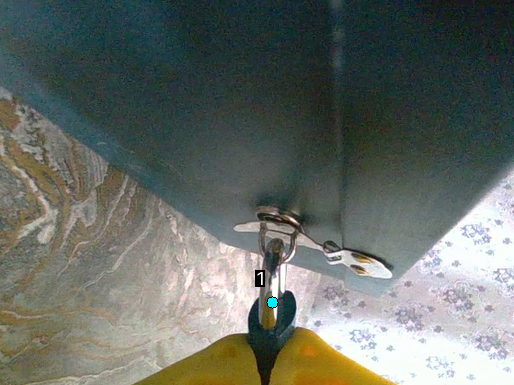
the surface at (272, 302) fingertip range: 1.8 centimeters
